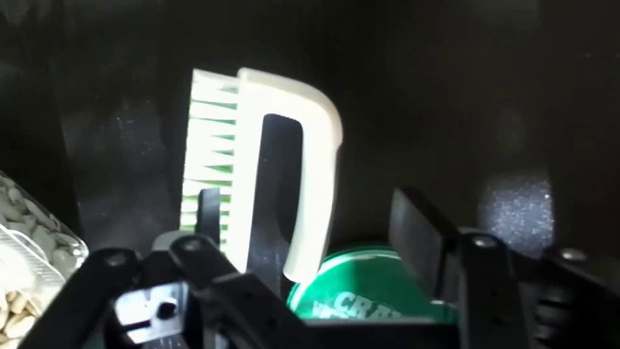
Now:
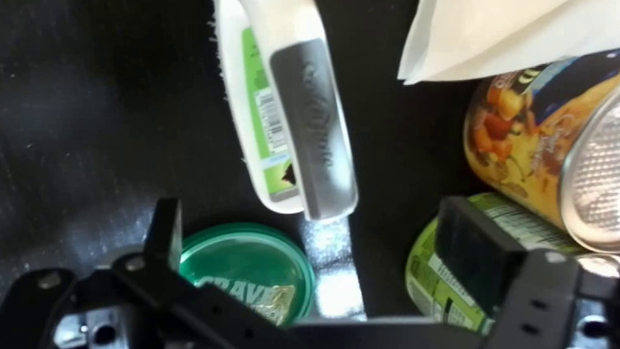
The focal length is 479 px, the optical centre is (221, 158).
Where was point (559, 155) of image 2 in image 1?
out of view
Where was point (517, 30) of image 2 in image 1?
out of view
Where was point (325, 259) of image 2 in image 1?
hidden
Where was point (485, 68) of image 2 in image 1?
out of view
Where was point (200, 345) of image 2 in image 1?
on the gripper
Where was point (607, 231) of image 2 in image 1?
out of view
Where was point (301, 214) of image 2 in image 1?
hidden
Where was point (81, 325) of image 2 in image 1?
moved
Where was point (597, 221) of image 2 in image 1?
out of view
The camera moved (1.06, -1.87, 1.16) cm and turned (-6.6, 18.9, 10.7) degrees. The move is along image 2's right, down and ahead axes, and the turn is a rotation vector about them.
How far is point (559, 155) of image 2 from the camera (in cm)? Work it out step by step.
Match in image 1: out of view, so can't triangulate
Estimated depth ≈ 18.8 cm
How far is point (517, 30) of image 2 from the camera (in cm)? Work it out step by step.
Match in image 1: out of view, so can't triangulate
Estimated depth ≈ 21.7 cm
